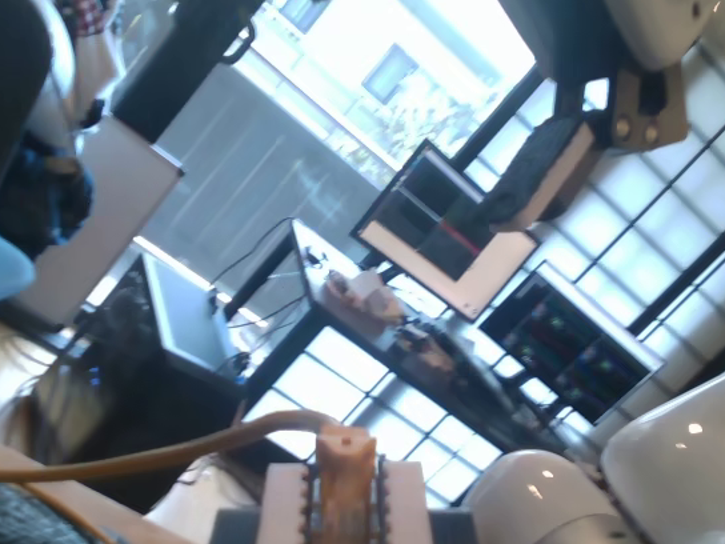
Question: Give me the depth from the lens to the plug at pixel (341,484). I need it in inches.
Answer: 4.9 in.

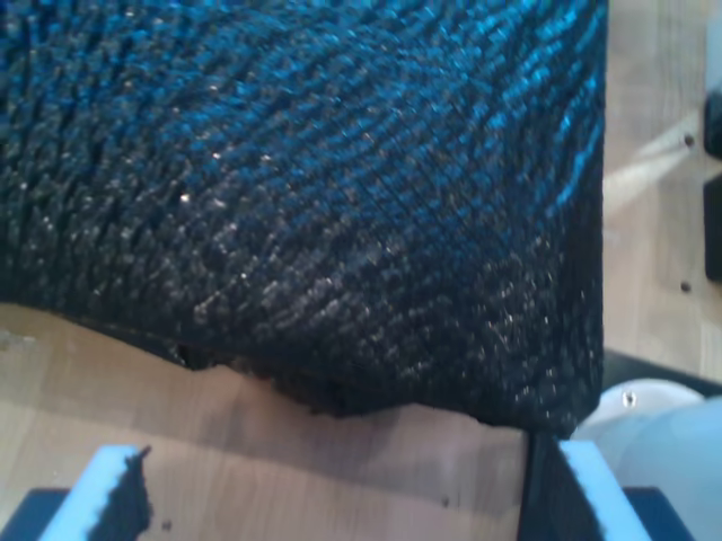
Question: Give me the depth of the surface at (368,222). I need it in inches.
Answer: 10.4 in.

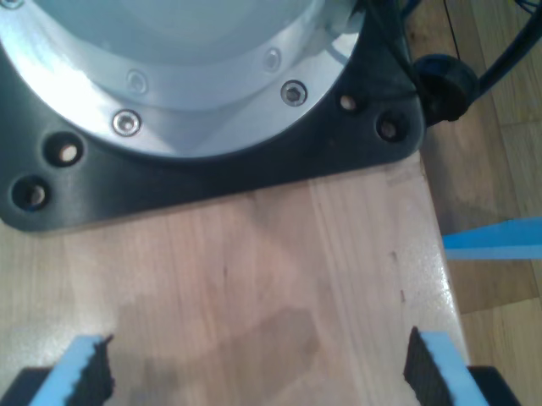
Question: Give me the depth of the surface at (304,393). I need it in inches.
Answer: 7.1 in.

